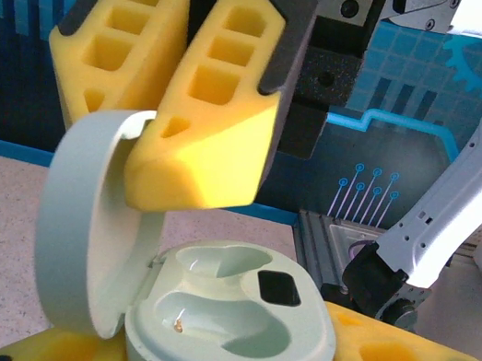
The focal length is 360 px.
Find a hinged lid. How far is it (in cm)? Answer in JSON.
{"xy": [77, 232], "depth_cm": 5.3}
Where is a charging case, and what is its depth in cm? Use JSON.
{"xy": [225, 318], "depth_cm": 7.6}
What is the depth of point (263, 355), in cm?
7.1
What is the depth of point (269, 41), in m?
0.086
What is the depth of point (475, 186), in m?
0.348
